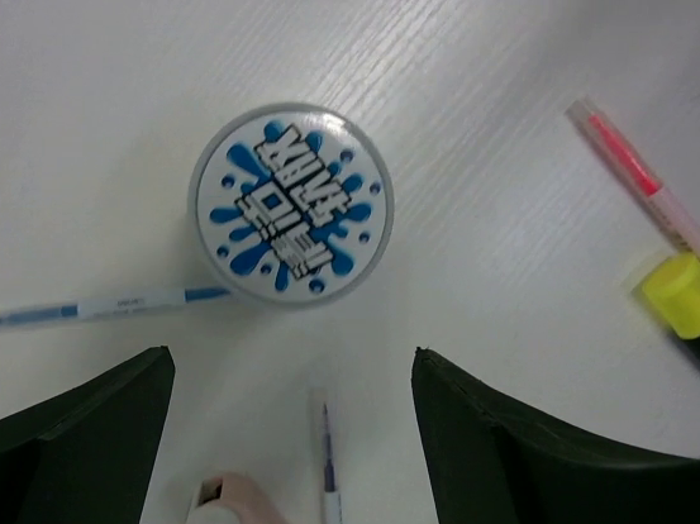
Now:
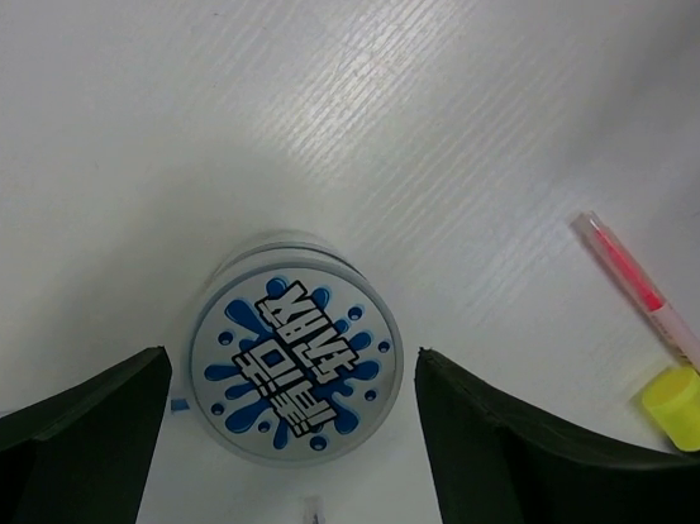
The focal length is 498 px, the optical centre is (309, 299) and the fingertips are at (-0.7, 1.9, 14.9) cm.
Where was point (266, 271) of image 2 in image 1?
[263, 116]
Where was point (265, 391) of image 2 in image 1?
[265, 234]
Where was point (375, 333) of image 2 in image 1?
[365, 175]
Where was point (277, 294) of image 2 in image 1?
[274, 138]
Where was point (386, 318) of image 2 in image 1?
[376, 160]
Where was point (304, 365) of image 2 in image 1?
[301, 207]
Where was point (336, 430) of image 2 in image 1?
[333, 273]
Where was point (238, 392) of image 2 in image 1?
[241, 234]
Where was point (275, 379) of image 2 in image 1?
[274, 221]
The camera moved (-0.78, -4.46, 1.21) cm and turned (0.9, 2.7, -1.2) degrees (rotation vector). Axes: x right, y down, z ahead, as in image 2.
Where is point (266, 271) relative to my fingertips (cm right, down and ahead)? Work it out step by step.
In image 1: (263, 116)
Lens distortion: small
Without the rotation = (263, 116) rotated by (-0.9, -2.7, 1.2) degrees = (243, 123)
Shift in y = 123 - 271 = -148 px
Pixels from centre = 123 - 299 = -176 px
Depth = (focal length · move down - pixels from centre · move ahead) / shift = (498 · (-4.46) - (-176) · 1.21) / (-148) = (-2221.08 - (-212.96)) / (-148) = -2008.12 / (-148) = 13.6 cm
Right of the camera = (x - centre x) · depth / focal length = (266 - 309) · 13.6 / 498 = -1.2 cm
Down from the camera = (y - centre y) · depth / focal length = (271 - 299) · 13.6 / 498 = -0.8 cm
Offset = (right, down, depth) - fingertips = (-1.2, -0.8, 13.6) - (-0.7, 1.9, 14.9) = (-0.5, -2.7, -1.3) cm
Between the fingers? no
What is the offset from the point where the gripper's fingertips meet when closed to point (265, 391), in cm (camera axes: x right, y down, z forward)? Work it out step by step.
In image 1: (265, 234)
Lens distortion: small
Without the rotation = (265, 234) rotated by (-0.9, -2.7, 1.2) degrees = (243, 240)
Shift in y = 240 - 391 = -151 px
Pixels from centre = 240 - 299 = -59 px
Depth = (focal length · move down - pixels from centre · move ahead) / shift = (498 · (-4.46) - (-59) · 1.21) / (-151) = (-2221.08 - (-71.39)) / (-151) = -2149.69 / (-151) = 14.2 cm
Right of the camera = (x - centre x) · depth / focal length = (265 - 309) · 14.2 / 498 = -1.3 cm
Down from the camera = (y - centre y) · depth / focal length = (391 - 299) · 14.2 / 498 = 2.6 cm
Offset = (right, down, depth) - fingertips = (-1.3, 2.6, 14.2) - (-0.7, 1.9, 14.9) = (-0.6, 0.7, -0.7) cm
Between the fingers? yes
